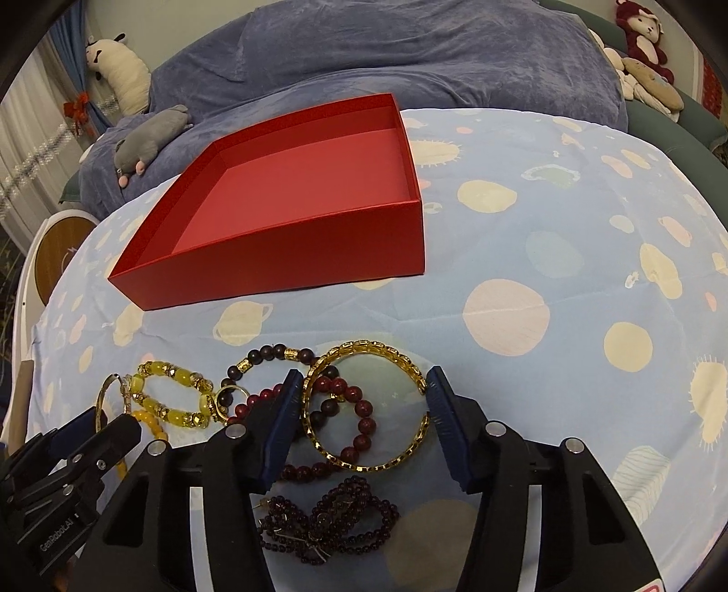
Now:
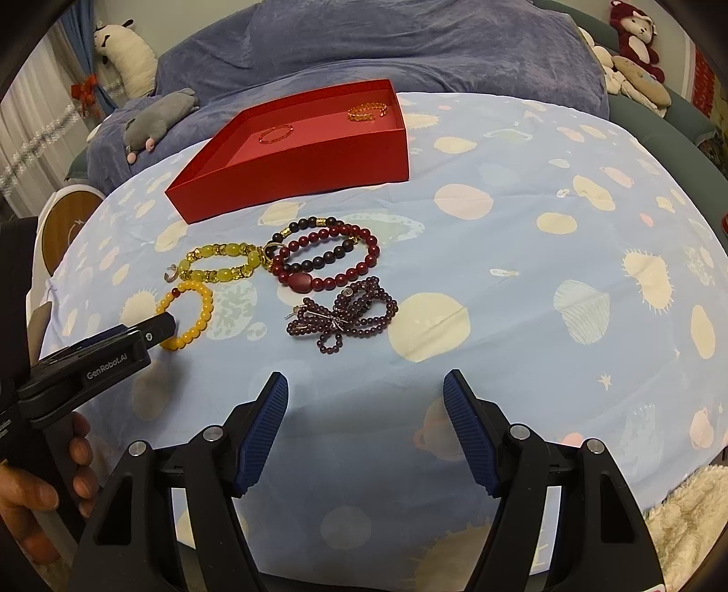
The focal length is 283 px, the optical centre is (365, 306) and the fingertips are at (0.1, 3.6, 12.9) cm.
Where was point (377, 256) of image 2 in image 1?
[372, 435]
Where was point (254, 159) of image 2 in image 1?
[209, 244]
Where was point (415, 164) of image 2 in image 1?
[432, 238]
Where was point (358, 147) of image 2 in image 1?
[352, 228]
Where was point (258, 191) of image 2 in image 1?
[218, 283]
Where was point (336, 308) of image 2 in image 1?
[314, 526]
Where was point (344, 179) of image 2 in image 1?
[333, 272]
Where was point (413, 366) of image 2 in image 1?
out of view
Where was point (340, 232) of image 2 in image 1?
[317, 388]
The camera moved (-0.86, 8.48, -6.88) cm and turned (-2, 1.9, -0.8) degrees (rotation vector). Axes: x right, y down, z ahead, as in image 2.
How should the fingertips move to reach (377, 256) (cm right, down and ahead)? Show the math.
In image 1: (372, 435)
Lens distortion: small
With the camera's turn undone = (372, 435) rotated by (2, -1.9, 0.8) degrees = (361, 423)
Parallax in y = 423 - 256 = 167 px
Pixels from centre = 423 - 306 = 117 px
Depth = (focal length * move down - pixels from centre * move ahead) / parallax = (283 * 8.48 - 117 * (-6.88)) / 167 = (2399.84 - (-804.96)) / 167 = 3204.8 / 167 = 19.2 cm
Right of the camera = (x - centre x) * depth / focal length = (377 - 365) * 19.2 / 283 = 0.8 cm
Down from the camera = (y - centre y) * depth / focal length = (256 - 306) * 19.2 / 283 = -3.4 cm
From the fingertips = (right, down, depth) - fingertips = (0.8, -3.4, 19.2) - (0.1, 3.6, 12.9) = (0.7, -7.0, 6.3) cm
Between the fingers? no
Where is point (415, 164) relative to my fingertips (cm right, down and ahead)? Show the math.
In image 1: (432, 238)
Lens distortion: too large to triangulate
Depth by eye ≈ 24.2 cm
Right of the camera ≈ 4.7 cm
Down from the camera ≈ -13.5 cm
From the fingertips = (right, down, depth) - fingertips = (4.7, -13.5, 24.2) - (0.1, 3.6, 12.9) = (4.6, -17.1, 11.3) cm
Between the fingers? no
